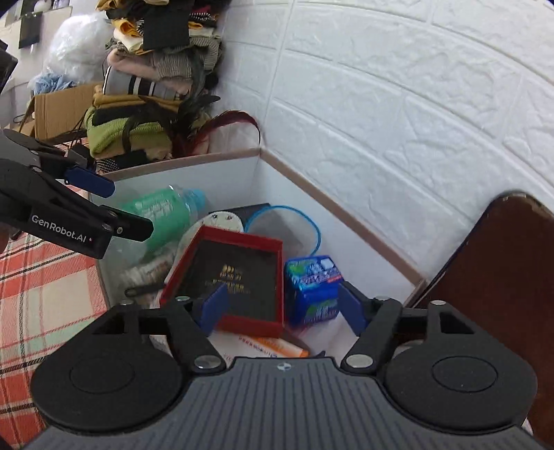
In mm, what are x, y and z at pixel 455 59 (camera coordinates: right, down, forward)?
(150, -144, 155)

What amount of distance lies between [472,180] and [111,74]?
0.574m

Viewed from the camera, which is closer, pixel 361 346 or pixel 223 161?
pixel 361 346

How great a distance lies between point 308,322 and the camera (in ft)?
0.846

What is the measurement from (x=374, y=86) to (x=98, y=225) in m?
0.267

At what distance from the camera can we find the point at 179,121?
396 millimetres

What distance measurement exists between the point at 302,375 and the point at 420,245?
23.1 centimetres

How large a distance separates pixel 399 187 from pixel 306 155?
136 mm

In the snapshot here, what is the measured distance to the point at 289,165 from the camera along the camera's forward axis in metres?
0.364

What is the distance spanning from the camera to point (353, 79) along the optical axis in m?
0.245

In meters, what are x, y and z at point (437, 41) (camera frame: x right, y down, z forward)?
(0.139, -0.166, 0.160)

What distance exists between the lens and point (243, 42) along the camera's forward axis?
365 mm

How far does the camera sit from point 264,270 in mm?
271

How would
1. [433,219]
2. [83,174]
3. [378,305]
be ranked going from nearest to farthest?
1. [378,305]
2. [83,174]
3. [433,219]

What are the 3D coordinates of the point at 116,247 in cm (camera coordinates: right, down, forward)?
(-16.1, 2.3, 21.1)

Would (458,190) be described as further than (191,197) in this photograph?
No

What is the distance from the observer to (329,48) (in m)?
0.253

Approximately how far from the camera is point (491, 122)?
0.152 m

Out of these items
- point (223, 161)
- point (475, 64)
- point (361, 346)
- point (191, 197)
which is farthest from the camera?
point (223, 161)

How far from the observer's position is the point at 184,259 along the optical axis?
24.6 centimetres

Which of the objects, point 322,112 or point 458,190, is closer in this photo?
point 458,190

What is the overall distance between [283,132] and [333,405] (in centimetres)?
35.6

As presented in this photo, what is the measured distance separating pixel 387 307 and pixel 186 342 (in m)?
0.069
